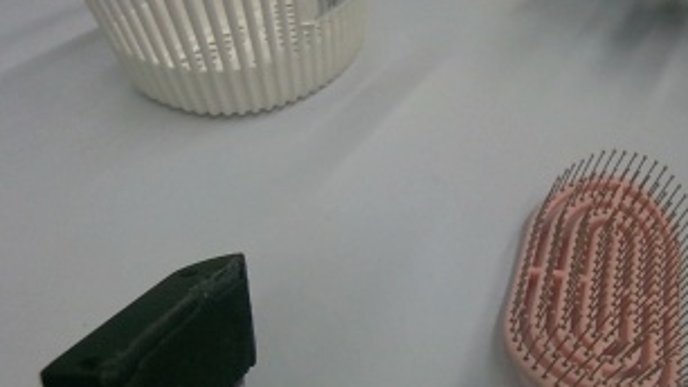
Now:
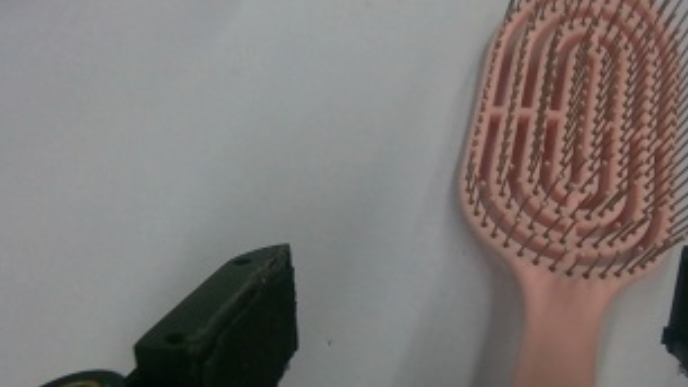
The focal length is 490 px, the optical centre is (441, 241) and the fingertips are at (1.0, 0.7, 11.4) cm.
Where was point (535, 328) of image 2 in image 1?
out of view
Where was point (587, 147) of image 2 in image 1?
[609, 306]
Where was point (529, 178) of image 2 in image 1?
[563, 326]
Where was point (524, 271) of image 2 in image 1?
out of view
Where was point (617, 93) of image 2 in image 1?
[632, 267]
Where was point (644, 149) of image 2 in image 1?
[654, 312]
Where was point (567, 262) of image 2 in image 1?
out of view
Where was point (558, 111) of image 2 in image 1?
[585, 275]
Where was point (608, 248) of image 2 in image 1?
out of view
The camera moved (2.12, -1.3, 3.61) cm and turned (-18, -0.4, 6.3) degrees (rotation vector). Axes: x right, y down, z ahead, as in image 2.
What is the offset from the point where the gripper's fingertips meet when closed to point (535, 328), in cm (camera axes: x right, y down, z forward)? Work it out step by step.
Same point in image 1: out of view, so can't triangulate
Depth by eye ~ 13.2 cm
Right of the camera = (x - centre x) * depth / focal length = (535 - 441) * 13.2 / 490 = 2.5 cm
Down from the camera = (y - centre y) * depth / focal length = (328 - 241) * 13.2 / 490 = 2.3 cm
From the fingertips = (right, down, depth) - fingertips = (2.5, 2.3, 13.2) - (1.0, 0.7, 11.4) = (1.5, 1.6, 1.8) cm
Between the fingers? no
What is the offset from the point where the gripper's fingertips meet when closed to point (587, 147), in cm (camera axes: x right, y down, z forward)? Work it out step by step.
Same point in image 1: (609, 306)
Lens distortion: small
Corrected for the turn = (609, 306) rotated by (18, 0.4, -6.3) degrees = (613, 131)
Parallax in x = 613 - 587 = 26 px
Pixels from centre = 613 - 441 = 172 px
Depth = (focal length * move right - pixels from centre * move ahead) / parallax = (490 * 2.12 - 172 * 3.61) / 26 = (1038.8 - 620.92) / 26 = 417.88 / 26 = 16.1 cm
Right of the camera = (x - centre x) * depth / focal length = (587 - 441) * 16.1 / 490 = 4.8 cm
Down from the camera = (y - centre y) * depth / focal length = (147 - 241) * 16.1 / 490 = -3.1 cm
From the fingertips = (right, down, depth) - fingertips = (4.8, -3.1, 16.1) - (1.0, 0.7, 11.4) = (3.8, -3.8, 4.7) cm
Between the fingers? no
